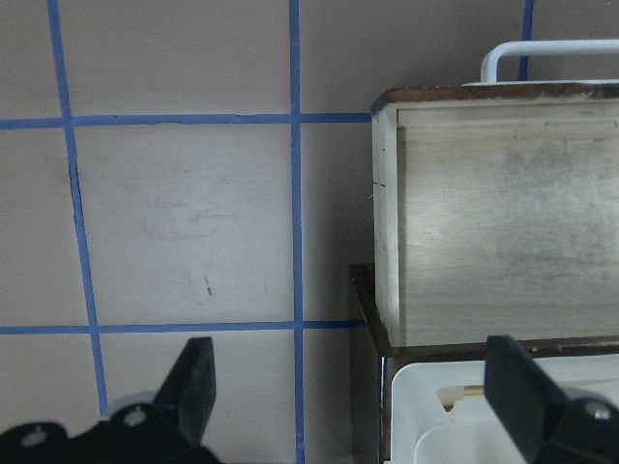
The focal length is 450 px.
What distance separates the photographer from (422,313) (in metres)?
0.384

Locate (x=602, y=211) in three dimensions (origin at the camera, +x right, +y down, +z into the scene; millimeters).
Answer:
(237, -16, 375)

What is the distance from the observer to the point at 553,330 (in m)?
0.388

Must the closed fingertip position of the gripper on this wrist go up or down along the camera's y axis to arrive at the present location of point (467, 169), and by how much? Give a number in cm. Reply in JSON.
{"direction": "up", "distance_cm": 8.8}

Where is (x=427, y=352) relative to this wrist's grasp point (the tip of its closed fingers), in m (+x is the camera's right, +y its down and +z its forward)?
(0.065, 0.046, 0.153)

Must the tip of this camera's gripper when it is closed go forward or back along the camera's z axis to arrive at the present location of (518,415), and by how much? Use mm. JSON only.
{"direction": "back", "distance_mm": 40}

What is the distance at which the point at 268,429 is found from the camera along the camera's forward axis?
546mm

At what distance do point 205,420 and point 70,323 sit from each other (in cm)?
45.2

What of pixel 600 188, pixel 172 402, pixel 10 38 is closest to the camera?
pixel 172 402

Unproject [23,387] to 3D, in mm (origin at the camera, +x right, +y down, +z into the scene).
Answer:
(-343, 183, 525)

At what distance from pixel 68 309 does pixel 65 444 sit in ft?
1.548

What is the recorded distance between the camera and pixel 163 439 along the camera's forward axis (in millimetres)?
90

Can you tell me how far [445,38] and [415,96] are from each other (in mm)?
188

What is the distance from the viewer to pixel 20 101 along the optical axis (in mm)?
457

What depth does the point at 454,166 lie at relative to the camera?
36.8cm

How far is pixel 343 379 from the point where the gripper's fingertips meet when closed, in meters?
0.399

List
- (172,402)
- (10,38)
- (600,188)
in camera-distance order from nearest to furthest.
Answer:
(172,402)
(600,188)
(10,38)

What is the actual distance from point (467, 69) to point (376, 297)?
0.252 meters

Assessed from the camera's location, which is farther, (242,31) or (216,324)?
(216,324)

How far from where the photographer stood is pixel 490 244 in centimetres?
37.6

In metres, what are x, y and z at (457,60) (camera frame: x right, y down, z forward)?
(0.143, -0.173, 0.460)

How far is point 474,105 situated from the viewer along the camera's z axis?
33.9 centimetres

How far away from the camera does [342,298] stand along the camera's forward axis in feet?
1.678

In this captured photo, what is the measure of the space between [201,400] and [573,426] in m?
0.094

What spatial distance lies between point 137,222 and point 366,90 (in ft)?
0.917

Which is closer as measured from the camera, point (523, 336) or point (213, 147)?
point (523, 336)

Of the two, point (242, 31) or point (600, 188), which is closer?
point (600, 188)
